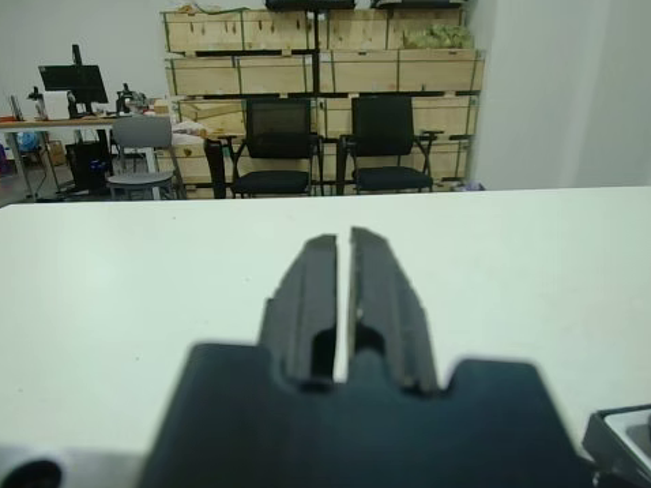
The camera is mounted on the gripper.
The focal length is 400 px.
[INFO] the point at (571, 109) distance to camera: 2.63 m.
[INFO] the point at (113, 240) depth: 0.51 m.
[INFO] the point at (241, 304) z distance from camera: 0.35 m.
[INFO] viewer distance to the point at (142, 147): 2.95 m.
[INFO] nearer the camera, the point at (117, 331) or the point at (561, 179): The point at (117, 331).
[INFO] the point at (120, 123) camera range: 2.91 m.
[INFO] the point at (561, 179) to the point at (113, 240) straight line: 2.99 m.
